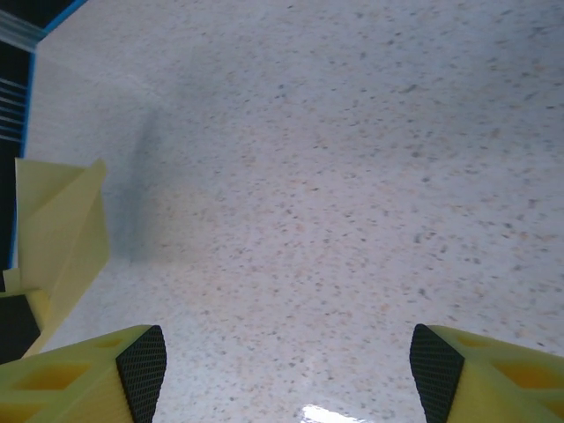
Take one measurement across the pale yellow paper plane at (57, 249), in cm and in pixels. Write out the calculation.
Actual size ≈ 14.6 cm
Edges: (47, 340), (67, 166)
Apparent size = √((67 − 47)² + (340 − 166)²) = 175 px
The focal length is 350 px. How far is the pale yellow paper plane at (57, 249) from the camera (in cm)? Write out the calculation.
Depth = focal length × actual size ÷ apparent size = 350 × 14.6 ÷ 175 = 29.2 cm
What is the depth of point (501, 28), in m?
0.194
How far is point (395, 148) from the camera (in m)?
0.224
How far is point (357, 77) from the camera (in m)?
0.245
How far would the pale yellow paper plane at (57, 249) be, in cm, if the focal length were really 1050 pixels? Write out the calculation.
Depth = focal length × actual size ÷ apparent size = 1050 × 14.6 ÷ 175 = 87.6 cm
